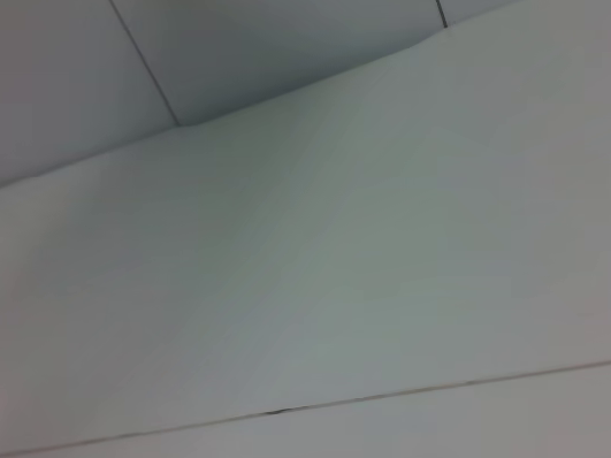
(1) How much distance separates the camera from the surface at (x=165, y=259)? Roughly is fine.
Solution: About 0.64 m.
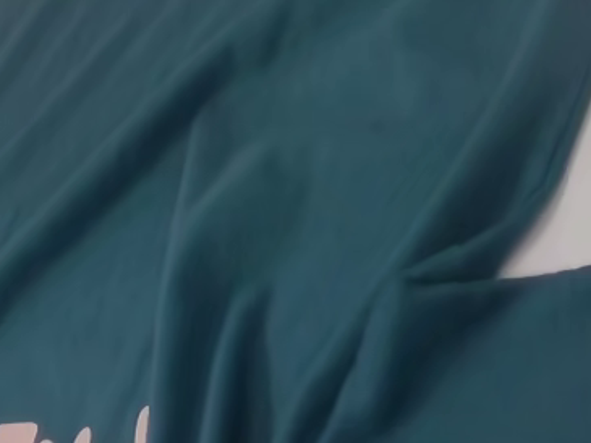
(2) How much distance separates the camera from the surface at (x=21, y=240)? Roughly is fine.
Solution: About 0.47 m.
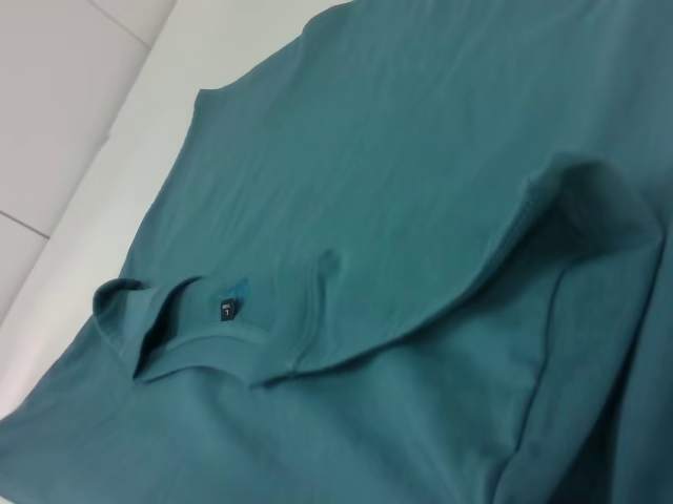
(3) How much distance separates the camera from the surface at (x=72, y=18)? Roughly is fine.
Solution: About 1.02 m.
